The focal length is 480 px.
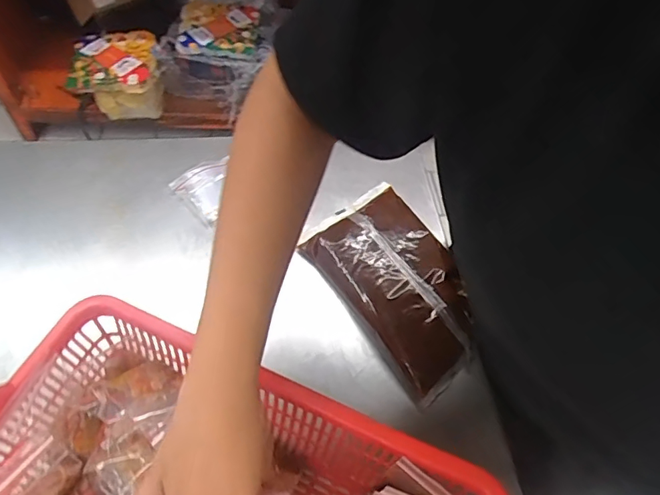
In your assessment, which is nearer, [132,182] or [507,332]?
[507,332]

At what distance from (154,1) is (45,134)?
643 millimetres

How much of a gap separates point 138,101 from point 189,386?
1492 millimetres

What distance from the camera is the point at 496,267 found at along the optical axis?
1.452ft

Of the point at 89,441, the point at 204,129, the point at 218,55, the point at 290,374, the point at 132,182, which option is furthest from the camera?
the point at 204,129

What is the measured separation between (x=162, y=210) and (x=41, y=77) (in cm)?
143.8

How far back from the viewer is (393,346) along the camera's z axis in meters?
0.502

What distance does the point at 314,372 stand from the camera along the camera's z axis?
19.90 inches

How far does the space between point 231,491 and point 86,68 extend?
1.646 metres

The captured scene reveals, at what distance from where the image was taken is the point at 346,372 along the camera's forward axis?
1.666ft

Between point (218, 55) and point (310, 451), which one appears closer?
point (310, 451)

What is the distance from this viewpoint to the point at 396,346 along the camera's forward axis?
19.75 inches

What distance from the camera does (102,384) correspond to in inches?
16.46

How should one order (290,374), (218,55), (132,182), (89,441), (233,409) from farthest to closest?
(218,55), (132,182), (290,374), (89,441), (233,409)

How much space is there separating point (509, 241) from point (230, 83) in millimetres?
1429

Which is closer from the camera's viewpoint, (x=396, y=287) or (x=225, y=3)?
(x=396, y=287)

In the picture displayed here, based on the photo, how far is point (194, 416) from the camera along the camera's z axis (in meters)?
0.313

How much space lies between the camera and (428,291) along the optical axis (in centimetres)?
51.5

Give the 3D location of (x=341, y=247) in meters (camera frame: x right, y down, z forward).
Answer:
(0.013, 0.000, 0.545)

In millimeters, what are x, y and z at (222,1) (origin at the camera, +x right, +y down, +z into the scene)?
(-379, -868, 1686)

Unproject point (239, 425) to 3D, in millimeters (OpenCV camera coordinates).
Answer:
(-60, 118, 319)

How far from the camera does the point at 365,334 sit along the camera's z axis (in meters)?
0.528

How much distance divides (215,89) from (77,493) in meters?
1.487
